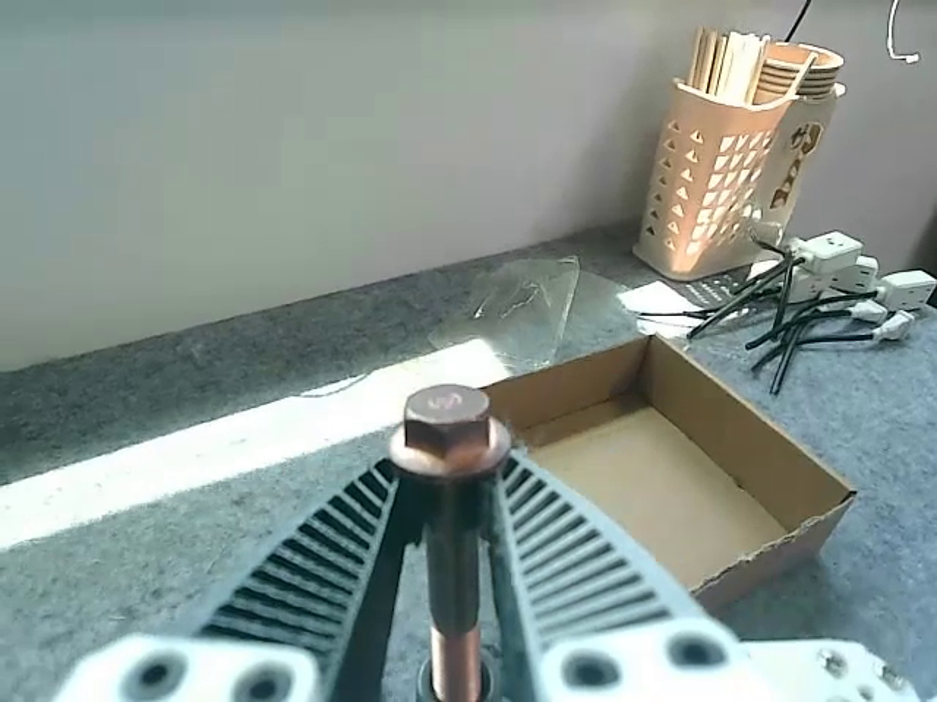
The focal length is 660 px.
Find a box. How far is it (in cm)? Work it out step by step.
Position in the image: (729, 503)
Opposite edges: (565, 365), (797, 562)
Apparent size = √((797 − 565)² + (562 − 365)²) = 304 px
True size ≈ 16.3 cm
Depth = focal length × true size / apparent size = 660 × 16.3 / 304 = 35.4 cm
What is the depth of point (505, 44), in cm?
49.8
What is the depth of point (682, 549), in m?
0.36
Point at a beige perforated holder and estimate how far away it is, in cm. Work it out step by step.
Position in the image: (713, 145)
Opposite edges: (689, 279), (729, 104)
Apparent size = √((729 − 689)² + (279 − 104)²) = 180 px
True size ≈ 15.5 cm
Depth = focal length × true size / apparent size = 660 × 15.5 / 180 = 56.8 cm
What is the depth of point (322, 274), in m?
0.53
